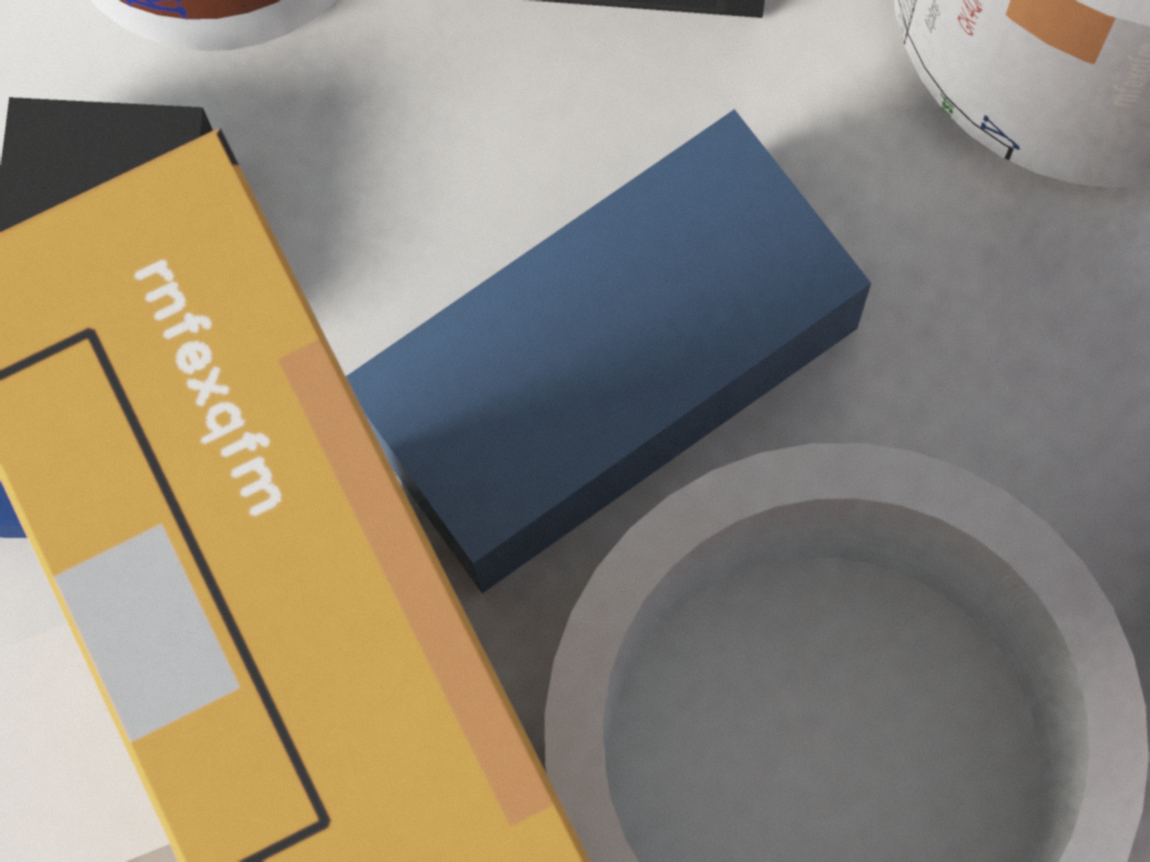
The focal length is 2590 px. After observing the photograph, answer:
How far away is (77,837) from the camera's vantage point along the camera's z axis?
0.411 meters

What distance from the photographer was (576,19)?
486 millimetres

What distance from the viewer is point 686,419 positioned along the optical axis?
0.443 meters

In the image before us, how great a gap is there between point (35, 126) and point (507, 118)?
0.086m

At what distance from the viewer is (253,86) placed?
484 millimetres

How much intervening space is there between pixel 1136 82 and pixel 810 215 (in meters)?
0.060

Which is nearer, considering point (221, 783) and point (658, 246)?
point (221, 783)

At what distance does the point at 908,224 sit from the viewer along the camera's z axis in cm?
47.5

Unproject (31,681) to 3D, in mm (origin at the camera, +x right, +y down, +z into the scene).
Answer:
(-88, 40, 417)

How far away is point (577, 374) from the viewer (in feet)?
1.444

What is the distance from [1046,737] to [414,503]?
11.8 cm

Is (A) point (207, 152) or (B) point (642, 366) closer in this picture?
(A) point (207, 152)

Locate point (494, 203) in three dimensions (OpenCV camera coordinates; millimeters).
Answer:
(-15, -42, 477)

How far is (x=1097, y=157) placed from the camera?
0.456 meters

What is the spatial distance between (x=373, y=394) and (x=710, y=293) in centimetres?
6.0

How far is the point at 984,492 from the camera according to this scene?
1.355 feet

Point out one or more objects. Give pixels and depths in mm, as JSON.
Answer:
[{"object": "block", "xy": [609, 349], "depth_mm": 441}]

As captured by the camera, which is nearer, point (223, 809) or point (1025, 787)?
point (223, 809)
